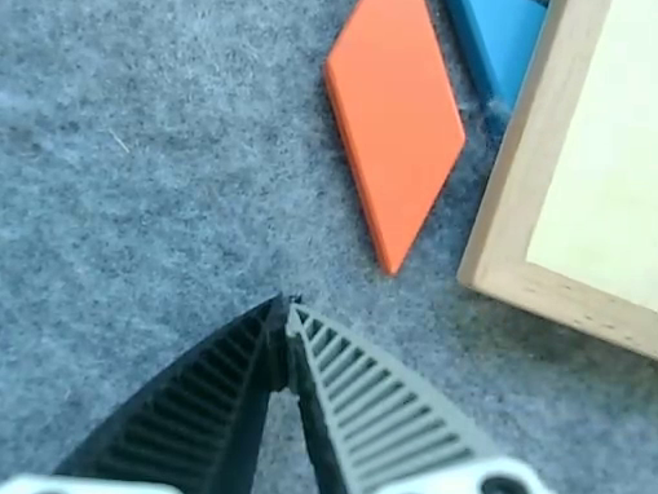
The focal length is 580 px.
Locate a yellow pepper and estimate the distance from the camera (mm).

I can't find the yellow pepper in this picture.

